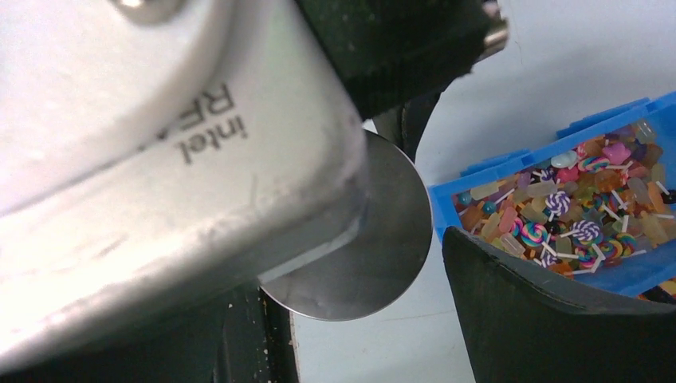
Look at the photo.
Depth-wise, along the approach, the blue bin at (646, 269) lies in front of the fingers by sixty millimetres.
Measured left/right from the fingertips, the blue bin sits two hundred seventy-nine millimetres right.
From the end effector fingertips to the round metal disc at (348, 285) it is twenty-two millimetres.
